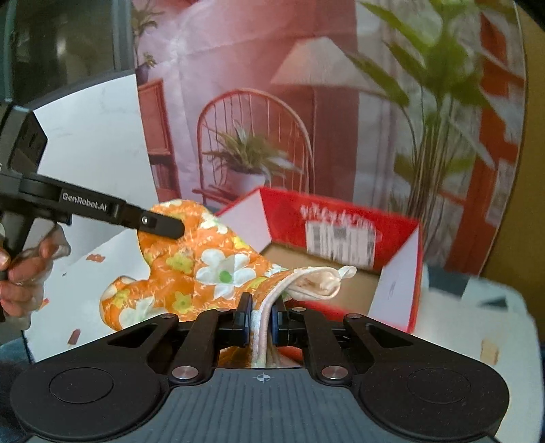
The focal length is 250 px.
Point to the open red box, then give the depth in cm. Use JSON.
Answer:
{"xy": [341, 218], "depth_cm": 42.6}

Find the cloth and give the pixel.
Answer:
(191, 269)

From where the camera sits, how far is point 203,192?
36.64 inches

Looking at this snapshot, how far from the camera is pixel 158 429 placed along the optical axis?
3.7 centimetres

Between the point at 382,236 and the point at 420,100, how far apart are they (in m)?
0.32

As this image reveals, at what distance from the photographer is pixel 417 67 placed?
0.36 meters

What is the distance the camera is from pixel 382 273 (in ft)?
1.35

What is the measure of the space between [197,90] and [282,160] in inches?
14.64

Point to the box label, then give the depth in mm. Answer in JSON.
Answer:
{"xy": [341, 239], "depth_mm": 443}

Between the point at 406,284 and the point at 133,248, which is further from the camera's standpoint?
the point at 133,248

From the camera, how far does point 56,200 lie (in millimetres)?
133

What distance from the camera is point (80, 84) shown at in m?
0.88

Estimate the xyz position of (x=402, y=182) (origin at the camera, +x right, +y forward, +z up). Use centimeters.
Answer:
(33.4, 52.2, 13.1)

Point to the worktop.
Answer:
(99, 245)

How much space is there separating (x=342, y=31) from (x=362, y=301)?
22.22 inches

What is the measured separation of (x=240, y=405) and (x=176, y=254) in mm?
150

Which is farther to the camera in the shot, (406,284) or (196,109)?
(196,109)

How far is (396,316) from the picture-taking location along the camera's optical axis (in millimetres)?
244

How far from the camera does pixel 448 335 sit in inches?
11.99

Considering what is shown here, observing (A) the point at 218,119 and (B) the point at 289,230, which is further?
(A) the point at 218,119

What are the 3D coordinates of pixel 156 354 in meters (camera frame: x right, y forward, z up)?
(-0.031, 0.066, -0.035)
